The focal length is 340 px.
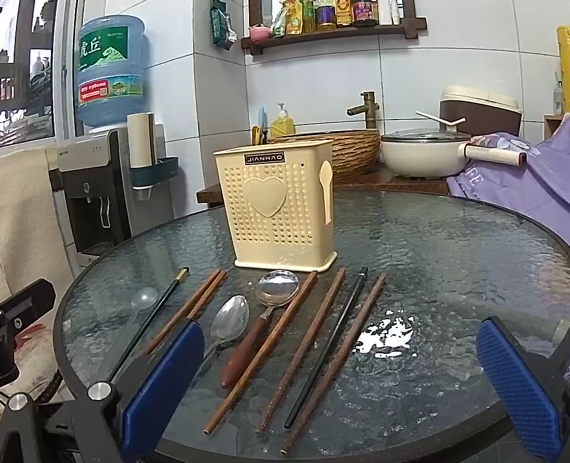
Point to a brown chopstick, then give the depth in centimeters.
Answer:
(263, 351), 26.9 centimeters

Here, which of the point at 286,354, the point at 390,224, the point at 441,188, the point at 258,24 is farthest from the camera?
the point at 258,24

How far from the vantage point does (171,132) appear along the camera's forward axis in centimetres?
115.2

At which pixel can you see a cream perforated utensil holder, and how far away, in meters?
[276, 208], 0.408 meters

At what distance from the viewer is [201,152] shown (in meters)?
1.142

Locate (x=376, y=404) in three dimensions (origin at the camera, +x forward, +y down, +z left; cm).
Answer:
(20.1, 11.8, -5.7)

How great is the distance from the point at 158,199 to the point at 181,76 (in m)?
0.446

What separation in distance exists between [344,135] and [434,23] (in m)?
0.696

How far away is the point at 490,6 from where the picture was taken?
95.4 cm

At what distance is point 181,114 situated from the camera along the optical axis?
3.669 feet

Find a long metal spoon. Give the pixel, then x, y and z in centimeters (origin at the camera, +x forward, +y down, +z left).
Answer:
(228, 319), at (30.0, 8.0, 5.3)

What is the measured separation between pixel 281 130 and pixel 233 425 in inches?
50.16

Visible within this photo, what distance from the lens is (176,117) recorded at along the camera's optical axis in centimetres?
112.8

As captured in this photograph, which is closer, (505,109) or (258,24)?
(505,109)

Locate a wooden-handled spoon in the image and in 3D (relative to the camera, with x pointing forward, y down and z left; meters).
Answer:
(261,316), at (0.322, 0.083, 0.024)

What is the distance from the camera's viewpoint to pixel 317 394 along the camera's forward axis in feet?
0.717

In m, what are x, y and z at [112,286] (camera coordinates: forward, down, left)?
(0.441, 0.079, 0.253)

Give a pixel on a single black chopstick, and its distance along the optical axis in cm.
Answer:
(147, 322), 33.5 cm

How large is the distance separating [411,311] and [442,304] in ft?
0.113

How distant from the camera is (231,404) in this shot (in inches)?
8.60

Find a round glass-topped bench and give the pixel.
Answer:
(476, 263)

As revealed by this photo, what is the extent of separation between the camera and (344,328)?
0.296 metres

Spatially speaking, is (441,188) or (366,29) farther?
(366,29)
